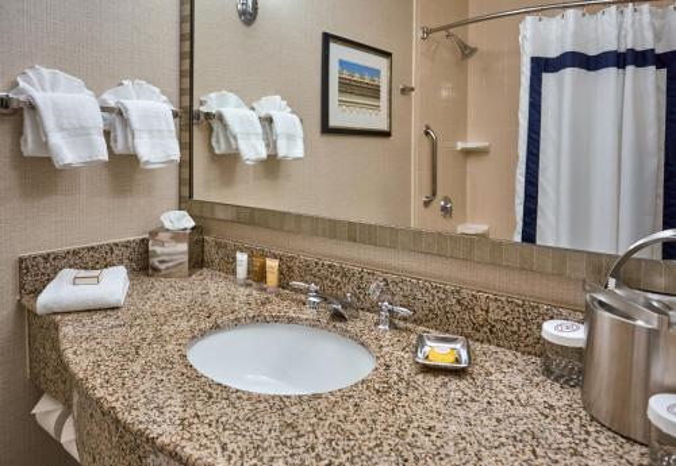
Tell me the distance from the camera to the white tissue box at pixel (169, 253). 1.93 m.
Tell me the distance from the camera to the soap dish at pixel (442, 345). 1.41 m.
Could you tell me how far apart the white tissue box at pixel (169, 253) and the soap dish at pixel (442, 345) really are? 0.86 m.
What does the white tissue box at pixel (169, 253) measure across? 0.11 m.
